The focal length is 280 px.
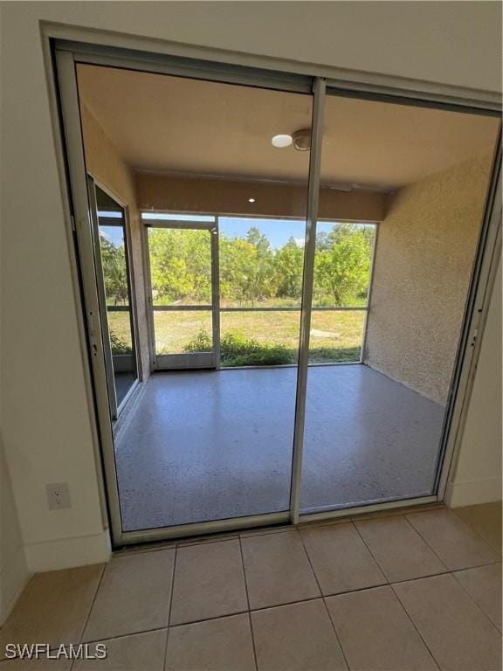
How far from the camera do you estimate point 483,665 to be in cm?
100

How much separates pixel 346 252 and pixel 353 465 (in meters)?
1.95

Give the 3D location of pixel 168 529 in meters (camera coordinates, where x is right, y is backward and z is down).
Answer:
(-0.44, -1.49, 1.05)

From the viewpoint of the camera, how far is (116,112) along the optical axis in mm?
1876

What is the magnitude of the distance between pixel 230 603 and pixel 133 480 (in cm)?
101

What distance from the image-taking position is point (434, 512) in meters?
1.66

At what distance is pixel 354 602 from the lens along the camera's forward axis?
1.19 meters

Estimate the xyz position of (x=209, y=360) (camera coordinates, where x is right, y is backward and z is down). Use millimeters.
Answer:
(-590, -3842, 347)

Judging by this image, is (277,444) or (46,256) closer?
(46,256)

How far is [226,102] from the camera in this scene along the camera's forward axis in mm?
1679

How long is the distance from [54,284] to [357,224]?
313 centimetres

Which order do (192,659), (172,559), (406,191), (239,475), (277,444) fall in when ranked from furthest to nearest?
(406,191) > (277,444) > (239,475) > (172,559) > (192,659)

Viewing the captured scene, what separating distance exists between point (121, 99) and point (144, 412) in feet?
8.09

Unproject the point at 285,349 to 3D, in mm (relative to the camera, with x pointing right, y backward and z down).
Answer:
(318, -2611, 136)

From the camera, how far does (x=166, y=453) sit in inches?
84.8

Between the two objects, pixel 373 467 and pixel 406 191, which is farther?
pixel 406 191

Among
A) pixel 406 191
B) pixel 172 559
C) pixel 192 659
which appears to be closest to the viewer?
pixel 192 659

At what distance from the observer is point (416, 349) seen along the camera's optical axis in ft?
10.7

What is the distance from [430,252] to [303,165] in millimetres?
2064

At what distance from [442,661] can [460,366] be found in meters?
1.28

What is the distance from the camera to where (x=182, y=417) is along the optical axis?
268 centimetres

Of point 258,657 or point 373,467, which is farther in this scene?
point 373,467

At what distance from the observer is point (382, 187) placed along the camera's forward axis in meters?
3.29
